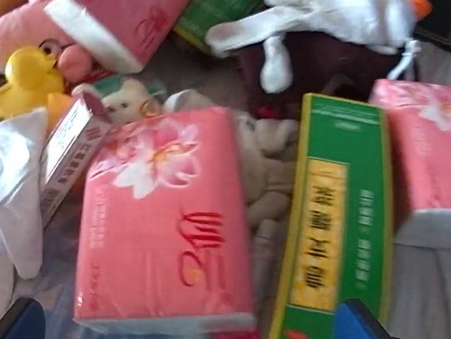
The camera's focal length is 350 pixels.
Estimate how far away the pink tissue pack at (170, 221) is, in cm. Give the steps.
Physical span ~ 8.3 cm
Endpoints: (80, 227), (246, 217)
Span in the image = sqrt((246 - 80)**2 + (227 - 217)**2) = 166 px
Depth = focal length * physical span / span in the image = 350 * 8.3 / 166 = 17.5 cm
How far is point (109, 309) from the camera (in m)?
0.150
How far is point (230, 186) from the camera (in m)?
0.167
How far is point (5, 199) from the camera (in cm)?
19.1
